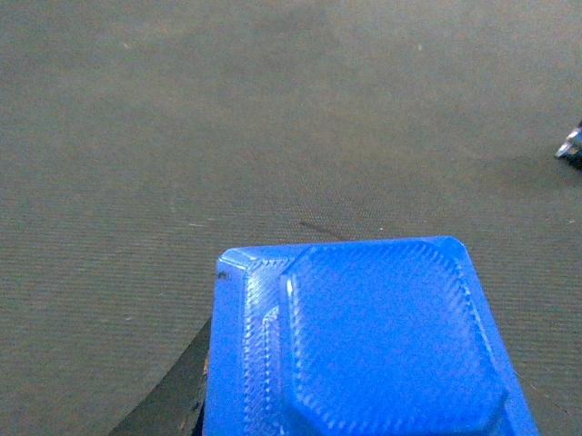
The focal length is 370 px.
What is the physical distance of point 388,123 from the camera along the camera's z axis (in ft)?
0.903

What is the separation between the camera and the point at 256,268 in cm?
6.6

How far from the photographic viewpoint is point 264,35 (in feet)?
1.216

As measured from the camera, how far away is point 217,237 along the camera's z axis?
20.2 cm

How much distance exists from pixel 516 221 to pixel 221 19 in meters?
0.354

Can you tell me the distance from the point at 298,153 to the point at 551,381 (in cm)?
18.4

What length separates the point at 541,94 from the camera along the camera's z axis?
0.307 m

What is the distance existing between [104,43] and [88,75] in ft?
0.208

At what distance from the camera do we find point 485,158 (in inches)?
9.80

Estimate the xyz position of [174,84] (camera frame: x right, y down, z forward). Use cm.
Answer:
(-10.5, -12.0, 30.5)

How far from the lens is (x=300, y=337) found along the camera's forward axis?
58 mm

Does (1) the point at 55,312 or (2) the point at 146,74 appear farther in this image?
(2) the point at 146,74

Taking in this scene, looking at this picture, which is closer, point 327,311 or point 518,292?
point 327,311

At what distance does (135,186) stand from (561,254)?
249 millimetres

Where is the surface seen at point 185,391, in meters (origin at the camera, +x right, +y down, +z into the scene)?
(-0.019, 0.028, 0.062)

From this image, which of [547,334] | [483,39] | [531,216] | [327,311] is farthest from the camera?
[483,39]

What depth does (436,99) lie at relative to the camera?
29.8 cm

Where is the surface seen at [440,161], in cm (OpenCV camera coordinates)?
(9.5, -4.5, 24.6)

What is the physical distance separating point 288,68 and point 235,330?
1.020 ft

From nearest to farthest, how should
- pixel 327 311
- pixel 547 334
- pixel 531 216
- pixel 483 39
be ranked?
1. pixel 327 311
2. pixel 547 334
3. pixel 531 216
4. pixel 483 39

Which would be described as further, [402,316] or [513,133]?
[513,133]

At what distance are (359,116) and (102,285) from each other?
20.8 centimetres

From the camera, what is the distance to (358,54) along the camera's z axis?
0.349m
